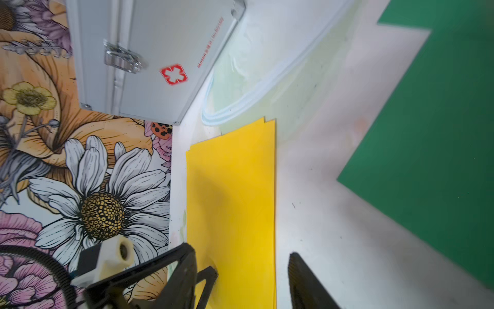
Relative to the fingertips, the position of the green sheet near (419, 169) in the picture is higher.
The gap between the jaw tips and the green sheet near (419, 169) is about 10.0 centimetres.
